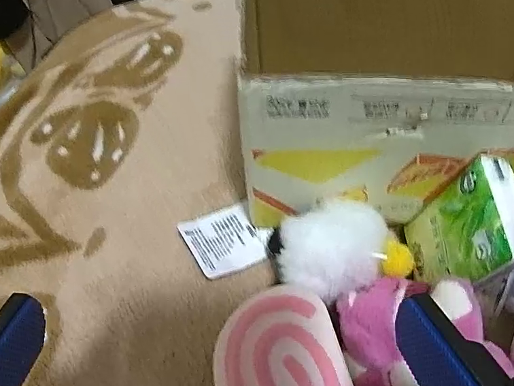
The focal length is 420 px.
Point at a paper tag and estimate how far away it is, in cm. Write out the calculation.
Location: (224, 243)
Opposite edges: (192, 252), (263, 228)
Size in the image = sqrt((263 - 192)^2 + (252 - 228)^2) = 75 px
Physical size: about 4.5 cm
Depth = focal length * physical size / size in the image = 420 * 4.5 / 75 = 25.2 cm
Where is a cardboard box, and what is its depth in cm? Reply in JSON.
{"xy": [443, 86], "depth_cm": 14.9}
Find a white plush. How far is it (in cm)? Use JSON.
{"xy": [330, 255], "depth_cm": 18.7}
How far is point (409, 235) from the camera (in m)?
0.223
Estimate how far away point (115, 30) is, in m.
0.472
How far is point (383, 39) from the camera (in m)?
0.290
